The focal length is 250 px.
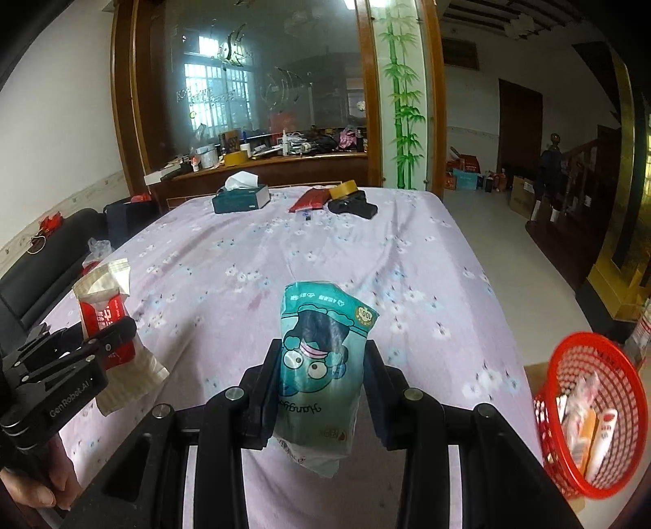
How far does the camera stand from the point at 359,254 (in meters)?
0.40

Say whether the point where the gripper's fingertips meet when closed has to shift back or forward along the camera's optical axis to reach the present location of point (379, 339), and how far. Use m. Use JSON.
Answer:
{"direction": "forward", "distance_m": 0.124}

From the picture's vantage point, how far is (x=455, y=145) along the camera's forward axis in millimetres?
3288

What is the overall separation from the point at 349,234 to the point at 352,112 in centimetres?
73.4

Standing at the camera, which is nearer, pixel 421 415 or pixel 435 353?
pixel 421 415

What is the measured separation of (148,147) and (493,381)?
1.68m

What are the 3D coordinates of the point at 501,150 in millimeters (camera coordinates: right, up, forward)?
(3110, 2253, 3010)

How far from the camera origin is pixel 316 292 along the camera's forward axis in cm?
11.4

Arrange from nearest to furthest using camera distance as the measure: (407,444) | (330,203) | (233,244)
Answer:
(407,444), (233,244), (330,203)

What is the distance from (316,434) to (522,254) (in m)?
2.47

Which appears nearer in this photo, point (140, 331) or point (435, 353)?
point (435, 353)

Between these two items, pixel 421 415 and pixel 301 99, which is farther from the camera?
pixel 301 99

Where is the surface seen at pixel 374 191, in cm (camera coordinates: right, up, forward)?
(15.7, 26.0, 68.2)

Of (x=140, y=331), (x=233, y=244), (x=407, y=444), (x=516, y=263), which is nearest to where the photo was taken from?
(x=407, y=444)

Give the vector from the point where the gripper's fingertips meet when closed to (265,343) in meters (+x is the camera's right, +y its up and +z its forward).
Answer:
(-0.062, -0.031, 0.135)

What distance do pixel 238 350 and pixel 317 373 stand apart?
0.19 m

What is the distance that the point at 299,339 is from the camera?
10.2cm

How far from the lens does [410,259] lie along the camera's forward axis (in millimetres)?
374

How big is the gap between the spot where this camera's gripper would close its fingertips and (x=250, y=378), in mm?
52

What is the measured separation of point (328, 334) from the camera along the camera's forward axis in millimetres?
104

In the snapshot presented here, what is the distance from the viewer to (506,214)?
247.5 centimetres

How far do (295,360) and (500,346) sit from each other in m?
0.24

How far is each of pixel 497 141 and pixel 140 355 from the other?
192.97 inches

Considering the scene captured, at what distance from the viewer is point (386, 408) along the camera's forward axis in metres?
0.07

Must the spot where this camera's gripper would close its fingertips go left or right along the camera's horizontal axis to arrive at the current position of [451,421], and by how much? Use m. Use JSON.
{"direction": "right", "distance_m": 0.040}

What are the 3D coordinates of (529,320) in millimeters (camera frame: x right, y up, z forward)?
(1298, -243, 1140)

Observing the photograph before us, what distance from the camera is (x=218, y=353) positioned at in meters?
0.25
